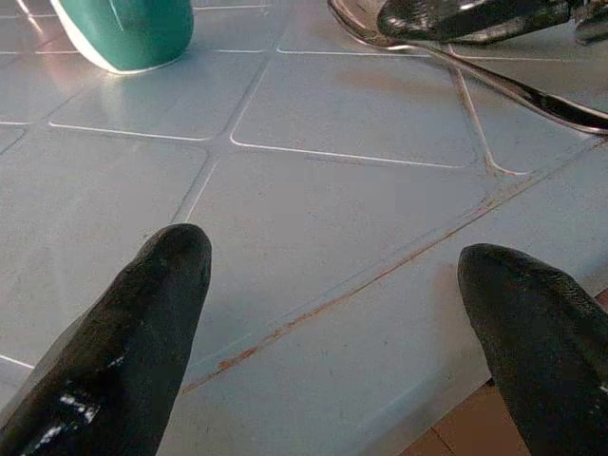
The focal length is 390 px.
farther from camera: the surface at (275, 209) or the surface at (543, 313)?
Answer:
the surface at (275, 209)
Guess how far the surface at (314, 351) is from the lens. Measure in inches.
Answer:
about 4 inches
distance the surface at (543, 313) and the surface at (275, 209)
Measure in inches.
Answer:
about 3 inches
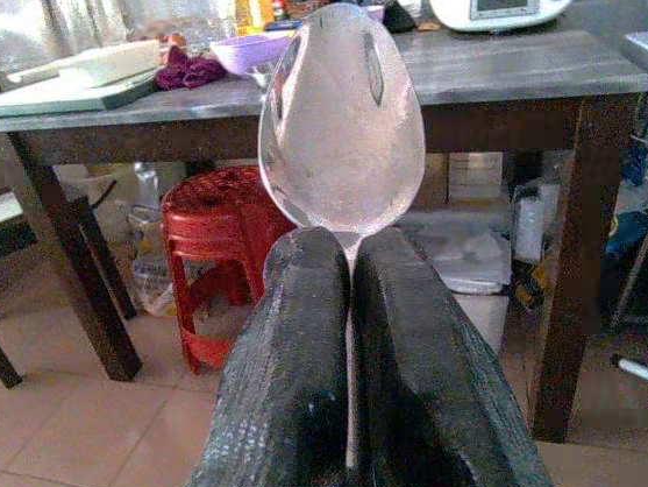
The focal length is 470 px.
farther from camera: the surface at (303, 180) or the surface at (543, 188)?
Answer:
the surface at (543, 188)
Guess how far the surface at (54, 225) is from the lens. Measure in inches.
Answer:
about 38 inches
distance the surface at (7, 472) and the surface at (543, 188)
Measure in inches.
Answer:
about 54 inches
